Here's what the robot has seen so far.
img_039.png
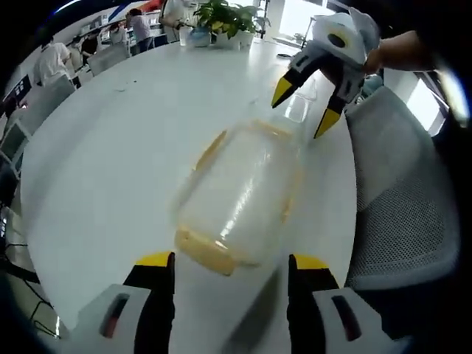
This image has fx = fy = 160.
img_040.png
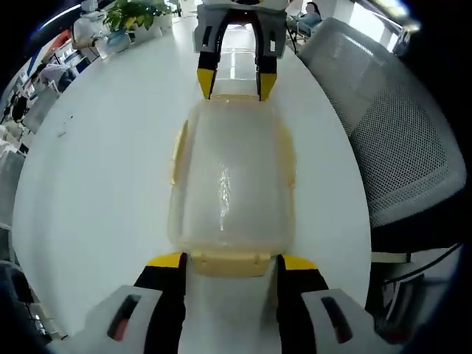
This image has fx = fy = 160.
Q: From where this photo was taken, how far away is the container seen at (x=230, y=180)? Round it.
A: 15 centimetres
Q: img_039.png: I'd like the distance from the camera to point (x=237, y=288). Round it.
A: 12 centimetres
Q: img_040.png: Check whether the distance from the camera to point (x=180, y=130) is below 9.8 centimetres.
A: no
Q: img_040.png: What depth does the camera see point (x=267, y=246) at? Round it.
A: 13 centimetres
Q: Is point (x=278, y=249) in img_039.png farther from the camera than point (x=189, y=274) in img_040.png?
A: yes
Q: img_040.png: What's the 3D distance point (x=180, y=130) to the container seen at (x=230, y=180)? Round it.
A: 9 centimetres
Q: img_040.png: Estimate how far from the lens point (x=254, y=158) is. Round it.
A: 16 centimetres
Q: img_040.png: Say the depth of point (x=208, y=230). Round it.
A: 13 centimetres
